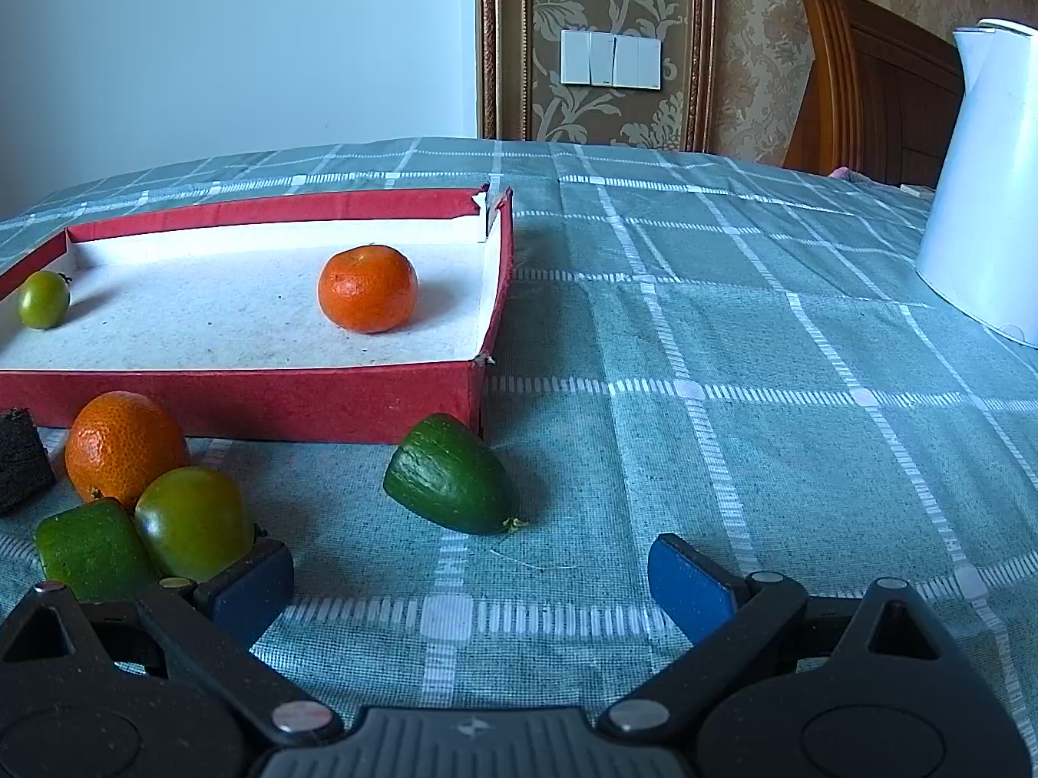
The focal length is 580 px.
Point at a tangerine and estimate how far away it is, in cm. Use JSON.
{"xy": [368, 285], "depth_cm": 23.6}
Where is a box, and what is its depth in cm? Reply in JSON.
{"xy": [193, 308], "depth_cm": 27.9}
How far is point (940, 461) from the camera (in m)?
0.18
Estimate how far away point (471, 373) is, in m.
0.18
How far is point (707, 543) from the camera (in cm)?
15.9
